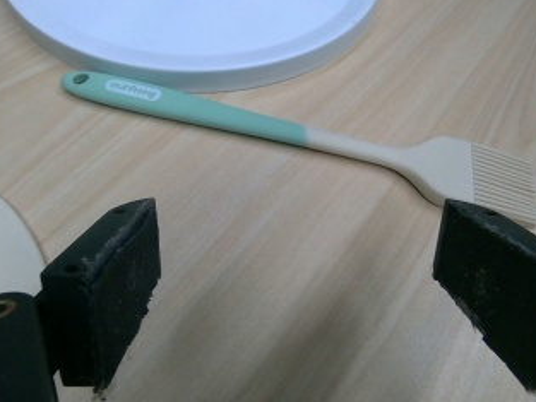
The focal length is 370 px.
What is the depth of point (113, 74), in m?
0.163
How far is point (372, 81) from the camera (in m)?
0.181
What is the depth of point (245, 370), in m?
0.115
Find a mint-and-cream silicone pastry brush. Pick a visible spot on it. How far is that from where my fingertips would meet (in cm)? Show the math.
Where the fingertips would meet: pixel (297, 221), depth ≈ 11.4 cm
Mint-and-cream silicone pastry brush: pixel (456, 170), depth ≈ 14.8 cm
Forward = object depth - fingertip depth = 14.8 - 11.4 = 3.4 cm
Right of the fingertips ≈ 6.6 cm
Down from the fingertips ≈ -1.8 cm
Total distance = √(forward² + right² + down²) = √(3.4² + 6.6² + (-1.8)²) = 7.6 cm
